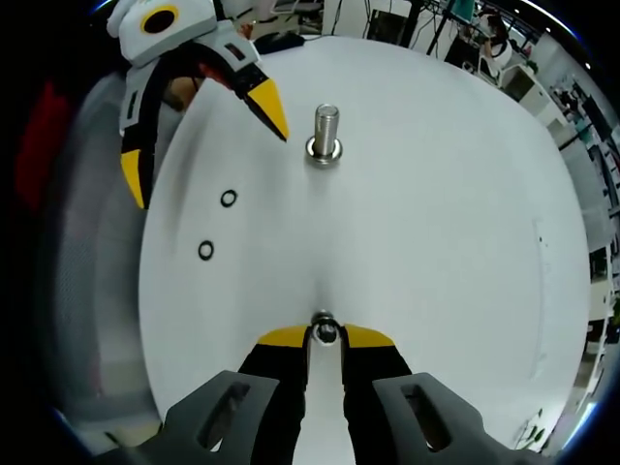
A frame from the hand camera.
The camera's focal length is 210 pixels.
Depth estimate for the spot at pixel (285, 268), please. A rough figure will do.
About 17 cm

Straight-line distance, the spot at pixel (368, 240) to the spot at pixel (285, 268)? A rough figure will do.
About 8 cm

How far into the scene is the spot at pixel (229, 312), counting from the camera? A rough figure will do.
About 16 cm

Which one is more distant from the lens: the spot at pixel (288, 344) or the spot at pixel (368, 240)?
The spot at pixel (368, 240)

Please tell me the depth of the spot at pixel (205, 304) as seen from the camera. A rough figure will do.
About 16 cm

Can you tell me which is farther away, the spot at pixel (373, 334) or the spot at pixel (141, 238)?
The spot at pixel (141, 238)

